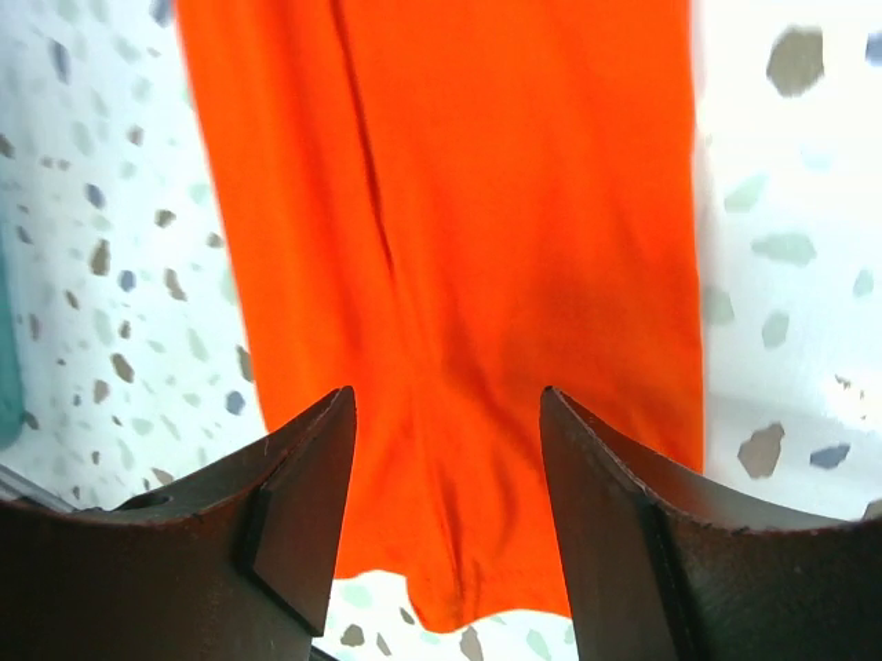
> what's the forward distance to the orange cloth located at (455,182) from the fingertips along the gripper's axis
8.7 centimetres or so.
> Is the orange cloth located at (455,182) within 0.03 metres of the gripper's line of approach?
Yes
